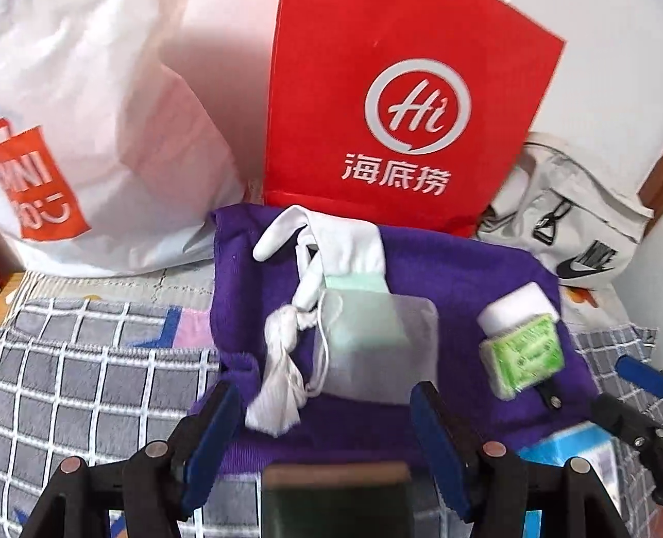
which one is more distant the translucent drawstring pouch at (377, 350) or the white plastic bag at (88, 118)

the translucent drawstring pouch

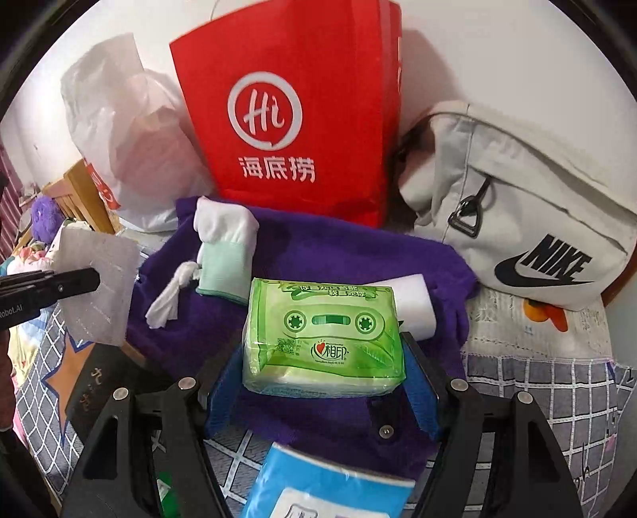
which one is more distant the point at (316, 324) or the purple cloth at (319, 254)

the purple cloth at (319, 254)

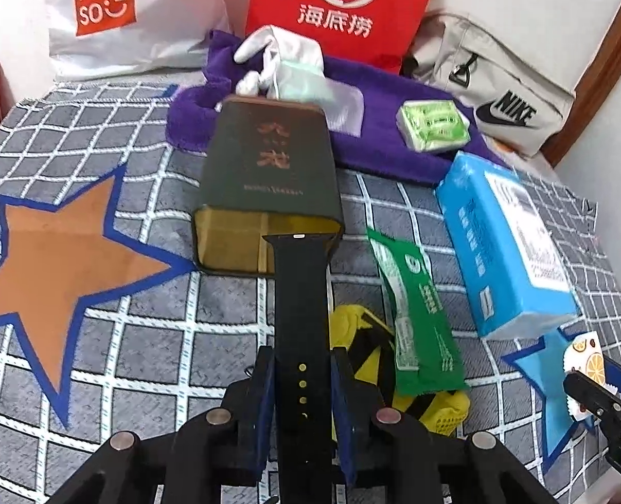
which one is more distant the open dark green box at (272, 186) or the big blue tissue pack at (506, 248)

the big blue tissue pack

